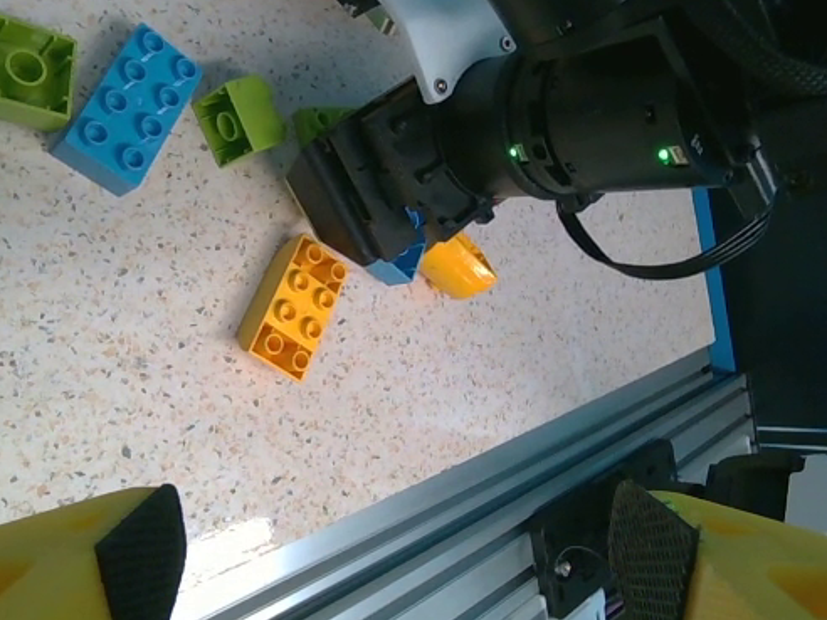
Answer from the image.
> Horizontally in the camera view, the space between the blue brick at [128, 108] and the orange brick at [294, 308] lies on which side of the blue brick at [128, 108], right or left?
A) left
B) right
B
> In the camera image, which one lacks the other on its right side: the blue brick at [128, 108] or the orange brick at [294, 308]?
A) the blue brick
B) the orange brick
B
